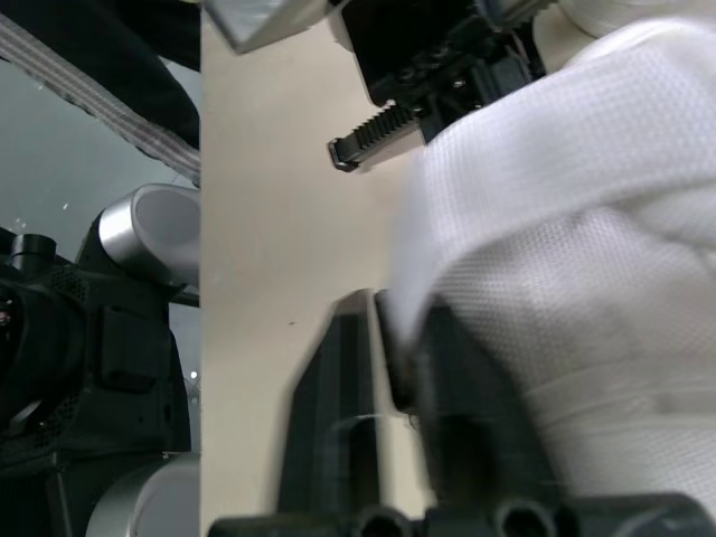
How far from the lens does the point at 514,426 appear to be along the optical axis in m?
0.06

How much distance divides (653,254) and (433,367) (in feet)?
0.15

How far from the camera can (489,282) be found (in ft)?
0.28

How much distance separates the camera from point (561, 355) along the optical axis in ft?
0.26

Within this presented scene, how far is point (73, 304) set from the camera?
0.29 metres

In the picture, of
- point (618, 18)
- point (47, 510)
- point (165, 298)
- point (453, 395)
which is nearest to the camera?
point (453, 395)

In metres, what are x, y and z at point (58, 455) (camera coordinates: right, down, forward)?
(-0.171, 0.106, 0.248)

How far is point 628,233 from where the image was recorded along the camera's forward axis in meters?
0.08

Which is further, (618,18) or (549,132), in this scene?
(618,18)

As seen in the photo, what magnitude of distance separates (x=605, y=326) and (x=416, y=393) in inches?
1.52

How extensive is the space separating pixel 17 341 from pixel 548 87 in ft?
0.96

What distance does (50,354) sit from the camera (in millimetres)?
262

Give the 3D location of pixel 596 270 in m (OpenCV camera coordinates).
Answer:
(0.045, 0.000, 0.082)

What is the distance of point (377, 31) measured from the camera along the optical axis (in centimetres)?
10.8

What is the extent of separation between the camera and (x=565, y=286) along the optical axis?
0.08 meters

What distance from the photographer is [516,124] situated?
0.08 meters

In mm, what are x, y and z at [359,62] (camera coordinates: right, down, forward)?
(0, -53, 111)

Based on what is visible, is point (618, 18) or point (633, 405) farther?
point (618, 18)

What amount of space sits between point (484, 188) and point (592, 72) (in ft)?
0.09

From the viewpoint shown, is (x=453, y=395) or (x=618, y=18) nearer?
(x=453, y=395)

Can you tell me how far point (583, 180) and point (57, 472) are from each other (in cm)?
29.9

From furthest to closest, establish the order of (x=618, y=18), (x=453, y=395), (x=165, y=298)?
(x=165, y=298), (x=618, y=18), (x=453, y=395)
